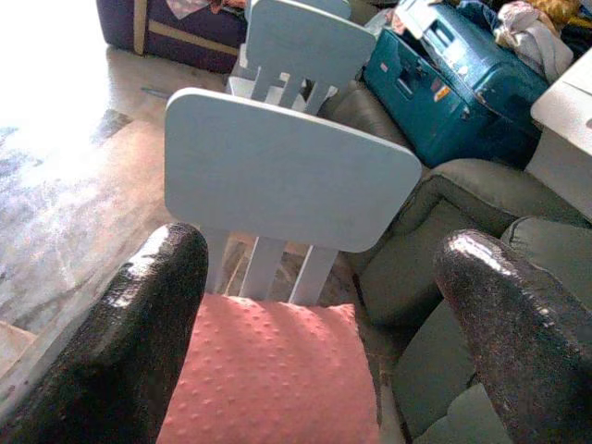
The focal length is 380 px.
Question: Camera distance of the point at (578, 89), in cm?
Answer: Roughly 76.8 centimetres.

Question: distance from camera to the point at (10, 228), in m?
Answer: Somewhere near 0.962 metres.

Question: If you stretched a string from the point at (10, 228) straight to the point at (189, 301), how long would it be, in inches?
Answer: Close to 44.8 inches.

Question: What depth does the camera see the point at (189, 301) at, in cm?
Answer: It's roughly 8.7 centimetres from the lens.

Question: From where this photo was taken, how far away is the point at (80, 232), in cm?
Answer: About 102.6 centimetres from the camera.

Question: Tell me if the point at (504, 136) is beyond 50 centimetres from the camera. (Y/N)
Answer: Y

